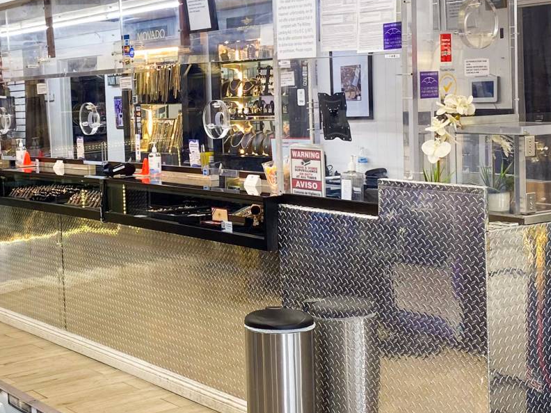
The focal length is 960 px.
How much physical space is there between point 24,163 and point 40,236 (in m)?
0.56

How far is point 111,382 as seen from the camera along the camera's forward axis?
19.0 feet

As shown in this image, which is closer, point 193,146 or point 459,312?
point 459,312

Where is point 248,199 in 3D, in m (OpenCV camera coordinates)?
(-0.14, -0.04, 4.83)

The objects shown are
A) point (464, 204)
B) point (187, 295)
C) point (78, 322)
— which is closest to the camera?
point (464, 204)

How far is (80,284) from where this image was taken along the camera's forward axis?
6508mm

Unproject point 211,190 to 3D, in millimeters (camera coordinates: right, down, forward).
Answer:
(-342, -84, 5053)

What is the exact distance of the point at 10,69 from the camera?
7644 mm

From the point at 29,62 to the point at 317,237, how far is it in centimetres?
371

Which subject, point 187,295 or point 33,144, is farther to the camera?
point 33,144

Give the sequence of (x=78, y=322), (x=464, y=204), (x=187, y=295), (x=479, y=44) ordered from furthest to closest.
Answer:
(x=78, y=322) > (x=187, y=295) > (x=479, y=44) > (x=464, y=204)

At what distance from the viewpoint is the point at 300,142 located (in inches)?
191

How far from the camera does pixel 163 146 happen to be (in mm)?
5977

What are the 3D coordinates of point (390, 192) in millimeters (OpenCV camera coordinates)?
(488, -65, 4181)

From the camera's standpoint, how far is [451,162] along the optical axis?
13.9 ft

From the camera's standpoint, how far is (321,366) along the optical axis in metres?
4.48

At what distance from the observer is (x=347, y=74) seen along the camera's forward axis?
4.67 metres

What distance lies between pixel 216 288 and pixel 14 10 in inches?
139

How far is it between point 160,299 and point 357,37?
6.95ft

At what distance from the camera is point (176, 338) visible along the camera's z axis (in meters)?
5.60

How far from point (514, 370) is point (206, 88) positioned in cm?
253

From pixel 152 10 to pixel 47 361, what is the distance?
2.39 m

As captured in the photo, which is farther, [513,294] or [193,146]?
[193,146]
